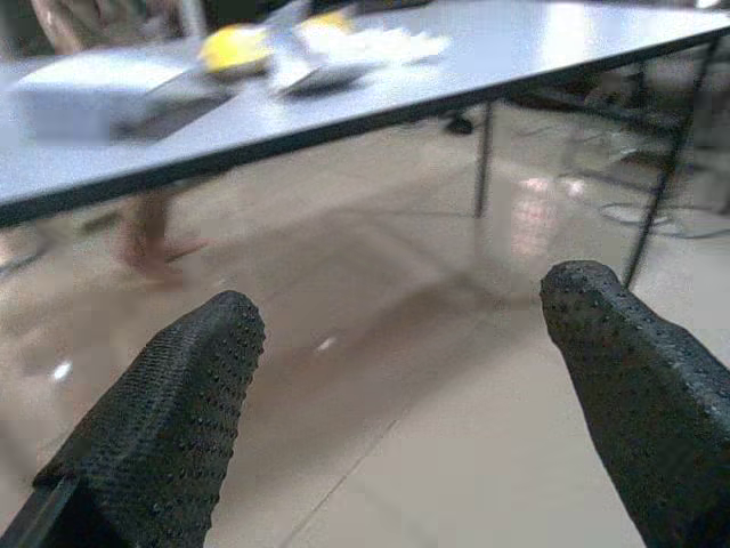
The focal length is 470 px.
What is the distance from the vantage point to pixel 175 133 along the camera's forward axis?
0.456 m

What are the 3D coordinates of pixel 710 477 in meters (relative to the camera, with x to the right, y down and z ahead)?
(0.042, 0.025, 0.057)

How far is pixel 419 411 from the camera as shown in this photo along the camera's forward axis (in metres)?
0.897

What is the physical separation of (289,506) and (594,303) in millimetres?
841

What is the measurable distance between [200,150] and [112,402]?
40.5 cm

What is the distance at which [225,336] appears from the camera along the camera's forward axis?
83 millimetres

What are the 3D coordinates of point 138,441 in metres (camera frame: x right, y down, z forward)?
(-0.029, 0.021, 0.058)

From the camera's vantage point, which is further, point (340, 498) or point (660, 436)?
point (340, 498)

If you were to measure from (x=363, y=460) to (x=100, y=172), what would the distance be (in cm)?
66.1

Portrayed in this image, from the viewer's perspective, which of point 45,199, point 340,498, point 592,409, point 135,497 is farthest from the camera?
point 340,498

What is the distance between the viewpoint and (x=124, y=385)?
0.216ft

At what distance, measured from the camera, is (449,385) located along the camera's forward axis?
36.45 inches

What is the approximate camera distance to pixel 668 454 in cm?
6.3

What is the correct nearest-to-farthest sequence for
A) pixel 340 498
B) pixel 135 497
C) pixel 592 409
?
pixel 135 497, pixel 592 409, pixel 340 498

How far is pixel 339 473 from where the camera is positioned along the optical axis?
836 mm

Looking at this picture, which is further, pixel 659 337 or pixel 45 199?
pixel 45 199

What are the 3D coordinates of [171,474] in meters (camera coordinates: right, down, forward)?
(-0.027, 0.027, 0.063)

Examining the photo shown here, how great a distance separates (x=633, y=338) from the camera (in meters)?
0.073

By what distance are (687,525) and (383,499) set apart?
0.825 meters

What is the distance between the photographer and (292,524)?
78.5 centimetres

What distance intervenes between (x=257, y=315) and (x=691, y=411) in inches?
3.01

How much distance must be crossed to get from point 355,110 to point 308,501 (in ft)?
2.156

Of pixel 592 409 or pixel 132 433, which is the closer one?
pixel 132 433
